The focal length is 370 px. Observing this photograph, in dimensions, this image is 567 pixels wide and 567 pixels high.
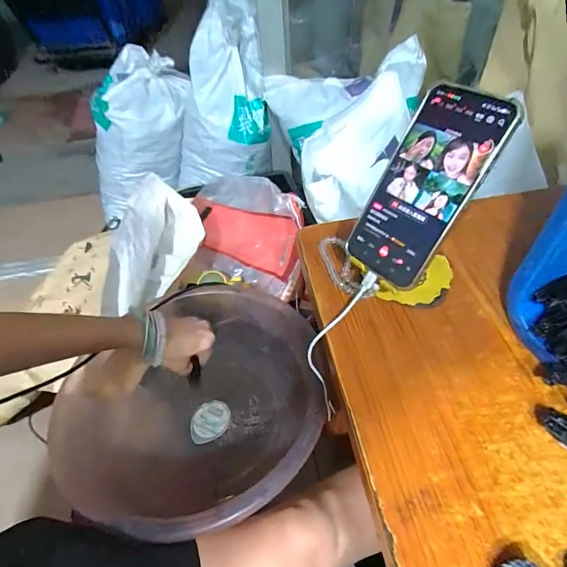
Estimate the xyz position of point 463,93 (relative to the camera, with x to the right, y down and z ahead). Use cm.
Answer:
(15.0, -15.9, 31.1)

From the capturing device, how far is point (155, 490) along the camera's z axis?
521 millimetres

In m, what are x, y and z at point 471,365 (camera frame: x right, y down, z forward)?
(0.165, 0.072, 0.328)

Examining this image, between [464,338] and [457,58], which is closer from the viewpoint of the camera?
[464,338]

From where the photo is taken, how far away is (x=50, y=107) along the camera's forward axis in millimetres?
2173

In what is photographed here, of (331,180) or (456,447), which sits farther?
(331,180)

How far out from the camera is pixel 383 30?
1.245 m

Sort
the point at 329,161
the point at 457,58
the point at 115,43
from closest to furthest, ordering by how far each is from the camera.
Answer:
the point at 329,161 → the point at 457,58 → the point at 115,43

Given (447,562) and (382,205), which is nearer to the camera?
(447,562)

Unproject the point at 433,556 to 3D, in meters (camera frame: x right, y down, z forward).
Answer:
(0.097, 0.176, 0.240)

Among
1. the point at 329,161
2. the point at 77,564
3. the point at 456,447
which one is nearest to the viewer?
the point at 456,447

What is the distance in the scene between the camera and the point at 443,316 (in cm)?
36.4

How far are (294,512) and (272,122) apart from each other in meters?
0.937

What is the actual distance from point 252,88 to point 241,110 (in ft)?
0.374

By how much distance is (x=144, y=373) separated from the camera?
618 mm

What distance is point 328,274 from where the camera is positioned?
40.4 cm

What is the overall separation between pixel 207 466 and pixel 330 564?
0.214 metres

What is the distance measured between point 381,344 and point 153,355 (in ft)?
0.821

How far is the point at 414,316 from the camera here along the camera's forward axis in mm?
363

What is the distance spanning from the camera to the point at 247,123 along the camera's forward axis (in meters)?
1.031

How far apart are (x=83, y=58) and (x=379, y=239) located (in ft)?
9.001

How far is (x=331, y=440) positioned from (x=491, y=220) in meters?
0.566

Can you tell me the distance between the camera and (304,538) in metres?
0.391
